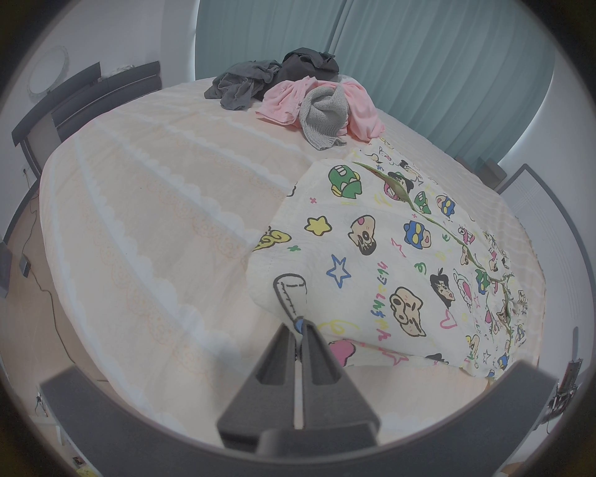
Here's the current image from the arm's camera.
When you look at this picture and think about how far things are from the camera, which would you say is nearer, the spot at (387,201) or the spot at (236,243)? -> The spot at (236,243)
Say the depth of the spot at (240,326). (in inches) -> 3.7 inches
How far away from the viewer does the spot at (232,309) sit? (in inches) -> 3.9 inches
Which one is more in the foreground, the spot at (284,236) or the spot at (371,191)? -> The spot at (284,236)
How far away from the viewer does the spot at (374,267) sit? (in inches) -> 5.1 inches
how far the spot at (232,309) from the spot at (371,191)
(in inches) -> 7.5 inches
